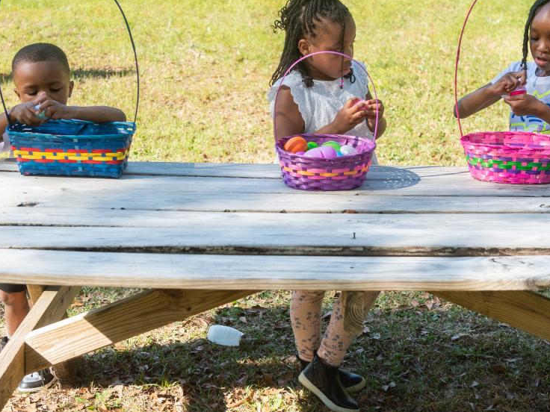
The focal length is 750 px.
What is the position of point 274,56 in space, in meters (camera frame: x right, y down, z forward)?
(0.00, -1.66, 8.31)

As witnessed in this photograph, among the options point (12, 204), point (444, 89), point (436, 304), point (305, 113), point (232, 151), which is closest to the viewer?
point (12, 204)

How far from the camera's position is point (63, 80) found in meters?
2.83

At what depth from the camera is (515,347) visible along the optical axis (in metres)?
3.31

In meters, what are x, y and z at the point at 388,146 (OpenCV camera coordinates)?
(0.86, -0.45, 5.70)

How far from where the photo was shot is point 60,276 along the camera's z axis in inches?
67.9

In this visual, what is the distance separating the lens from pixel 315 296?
2.67 meters

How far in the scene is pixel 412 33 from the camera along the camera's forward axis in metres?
8.94

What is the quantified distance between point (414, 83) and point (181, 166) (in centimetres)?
477

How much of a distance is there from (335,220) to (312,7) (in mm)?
1022

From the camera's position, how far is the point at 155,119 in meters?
6.42

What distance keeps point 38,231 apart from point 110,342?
1.17 feet

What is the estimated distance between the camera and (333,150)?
2.38 metres

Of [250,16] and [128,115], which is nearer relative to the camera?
[128,115]

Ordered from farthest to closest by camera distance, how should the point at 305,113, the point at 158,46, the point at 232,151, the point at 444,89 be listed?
the point at 158,46, the point at 444,89, the point at 232,151, the point at 305,113

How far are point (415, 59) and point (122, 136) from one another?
5.91 m

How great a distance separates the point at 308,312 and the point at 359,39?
6534 mm

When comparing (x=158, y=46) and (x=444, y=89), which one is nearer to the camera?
(x=444, y=89)

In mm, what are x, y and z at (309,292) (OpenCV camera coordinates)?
(120, 303, 2652)

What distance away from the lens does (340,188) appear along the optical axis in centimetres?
237

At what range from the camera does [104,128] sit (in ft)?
8.81

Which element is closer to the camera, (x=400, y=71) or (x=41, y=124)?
(x=41, y=124)

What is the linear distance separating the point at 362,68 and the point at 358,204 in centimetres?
84
